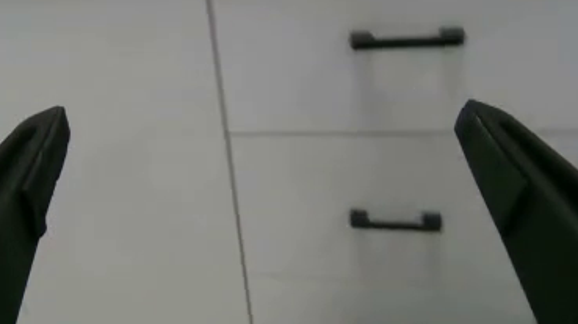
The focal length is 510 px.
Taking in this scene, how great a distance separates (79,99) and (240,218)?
24.1 centimetres

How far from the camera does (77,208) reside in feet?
2.159

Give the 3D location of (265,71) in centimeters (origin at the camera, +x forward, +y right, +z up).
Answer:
(53.4, -2.5, 9.4)

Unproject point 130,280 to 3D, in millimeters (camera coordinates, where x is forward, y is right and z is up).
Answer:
(719, -226, -171)

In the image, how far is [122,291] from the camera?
73.3 cm

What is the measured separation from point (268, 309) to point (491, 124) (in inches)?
25.21

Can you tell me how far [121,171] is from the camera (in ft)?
2.029

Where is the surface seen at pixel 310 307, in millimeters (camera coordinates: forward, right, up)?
(714, 29, -199)

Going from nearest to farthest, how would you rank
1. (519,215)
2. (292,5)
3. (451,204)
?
1. (519,215)
2. (292,5)
3. (451,204)

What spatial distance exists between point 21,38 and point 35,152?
51.2cm

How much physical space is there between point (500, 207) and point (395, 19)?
409mm

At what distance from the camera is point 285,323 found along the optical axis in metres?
0.734

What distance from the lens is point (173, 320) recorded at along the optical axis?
755 mm

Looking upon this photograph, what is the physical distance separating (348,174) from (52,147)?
1.634 ft

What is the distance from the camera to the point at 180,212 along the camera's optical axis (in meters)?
0.644

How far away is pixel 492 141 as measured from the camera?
0.121 m

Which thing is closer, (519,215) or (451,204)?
(519,215)

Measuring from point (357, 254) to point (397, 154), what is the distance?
0.498ft

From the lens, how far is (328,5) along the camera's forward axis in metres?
0.494

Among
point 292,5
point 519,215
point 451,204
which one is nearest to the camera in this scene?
point 519,215

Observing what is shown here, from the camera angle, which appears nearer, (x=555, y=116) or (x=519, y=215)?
(x=519, y=215)

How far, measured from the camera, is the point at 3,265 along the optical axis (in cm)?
8.8

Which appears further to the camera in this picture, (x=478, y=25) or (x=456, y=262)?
(x=456, y=262)
